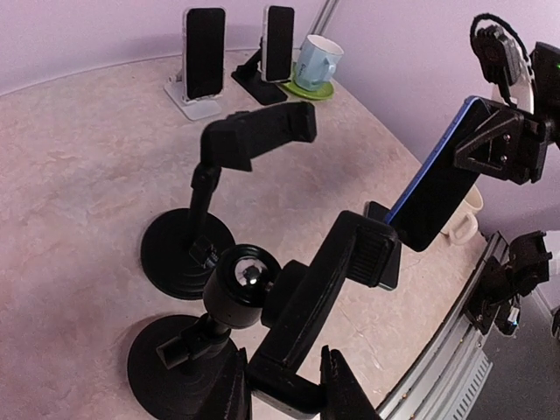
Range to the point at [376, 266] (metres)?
approx. 0.113m
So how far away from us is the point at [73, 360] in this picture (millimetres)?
approx. 231mm
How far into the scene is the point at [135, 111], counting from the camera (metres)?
approx. 0.447m
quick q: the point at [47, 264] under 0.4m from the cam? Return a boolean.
true
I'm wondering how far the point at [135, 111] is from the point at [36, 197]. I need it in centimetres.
approx. 21.4cm
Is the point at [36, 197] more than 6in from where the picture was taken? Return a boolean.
true
